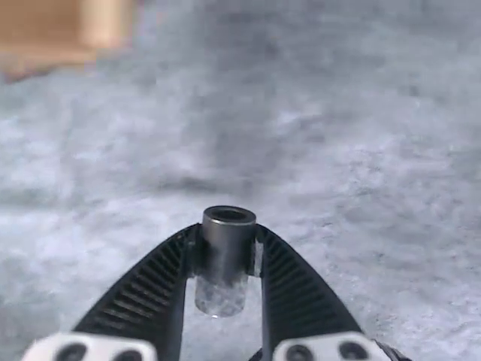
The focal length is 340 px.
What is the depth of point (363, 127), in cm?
13.0
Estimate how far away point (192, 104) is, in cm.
12.1
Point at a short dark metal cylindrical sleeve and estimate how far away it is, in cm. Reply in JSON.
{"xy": [228, 226], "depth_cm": 10.7}
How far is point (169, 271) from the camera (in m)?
0.099
